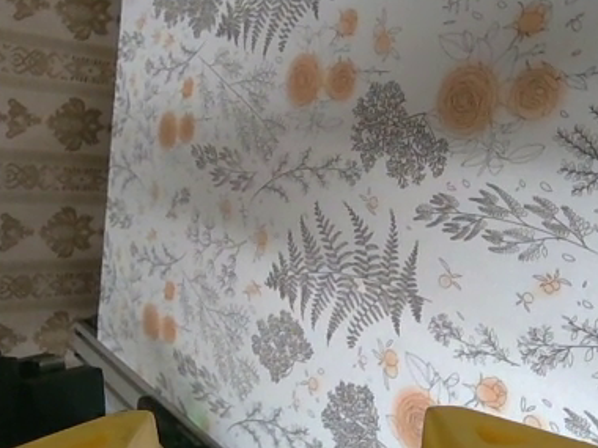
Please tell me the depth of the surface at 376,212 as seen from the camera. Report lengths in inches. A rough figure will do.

~16 inches.

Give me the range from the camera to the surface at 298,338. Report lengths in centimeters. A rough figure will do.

~46 centimeters.

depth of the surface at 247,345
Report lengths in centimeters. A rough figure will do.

~52 centimeters.

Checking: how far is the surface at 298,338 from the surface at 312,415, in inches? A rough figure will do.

~2 inches.

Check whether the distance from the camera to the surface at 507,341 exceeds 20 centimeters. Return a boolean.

True

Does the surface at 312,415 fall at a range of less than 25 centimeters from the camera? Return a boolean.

False

